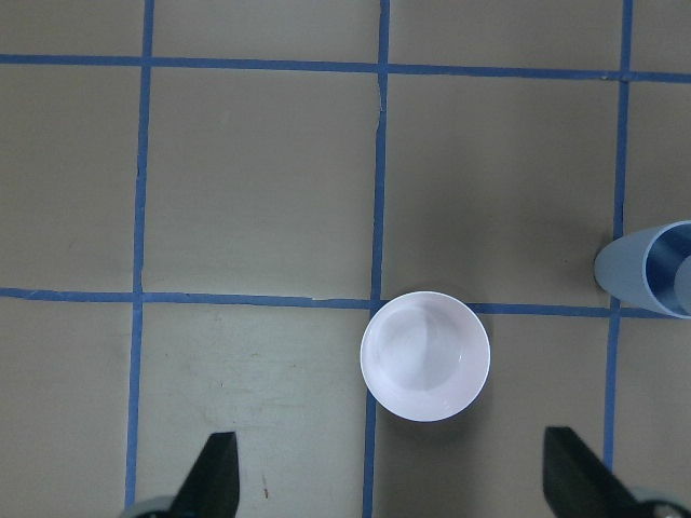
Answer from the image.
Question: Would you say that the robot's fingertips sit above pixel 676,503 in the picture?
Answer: Yes.

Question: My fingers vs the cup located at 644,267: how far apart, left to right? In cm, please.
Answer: 22.2 centimetres right to line up with the cup located at 644,267.

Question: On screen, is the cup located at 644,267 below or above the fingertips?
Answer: In the picture, the cup located at 644,267 is above the fingertips.

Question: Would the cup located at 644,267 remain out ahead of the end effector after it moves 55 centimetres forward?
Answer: no

